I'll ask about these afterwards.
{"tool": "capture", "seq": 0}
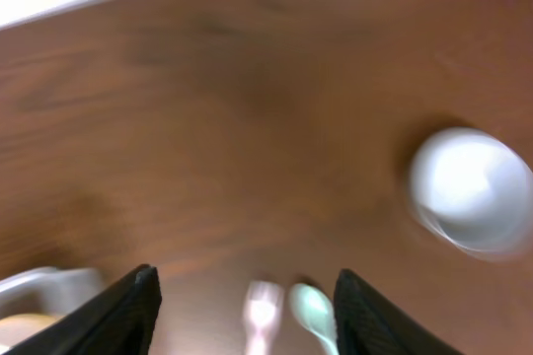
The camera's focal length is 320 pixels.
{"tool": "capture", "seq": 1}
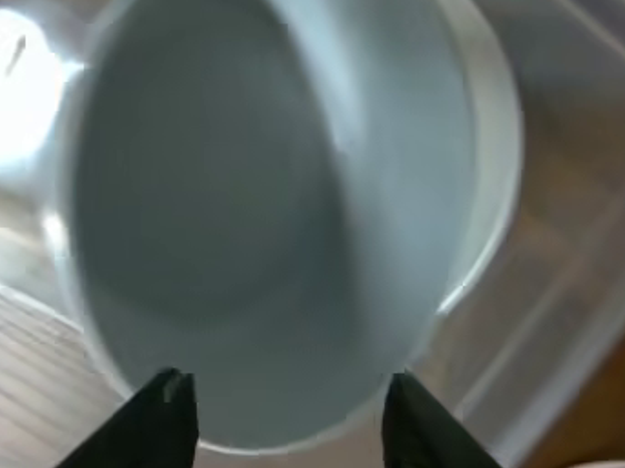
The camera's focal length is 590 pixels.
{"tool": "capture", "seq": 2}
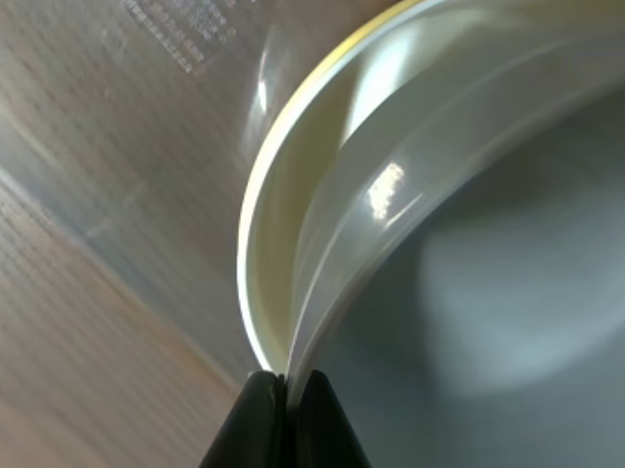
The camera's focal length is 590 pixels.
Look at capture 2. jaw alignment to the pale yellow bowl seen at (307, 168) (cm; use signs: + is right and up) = 1, 1
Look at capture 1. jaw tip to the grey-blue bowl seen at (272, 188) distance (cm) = 11
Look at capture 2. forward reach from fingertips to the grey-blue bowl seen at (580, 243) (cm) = 6
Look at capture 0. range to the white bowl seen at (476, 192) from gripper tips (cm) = 38
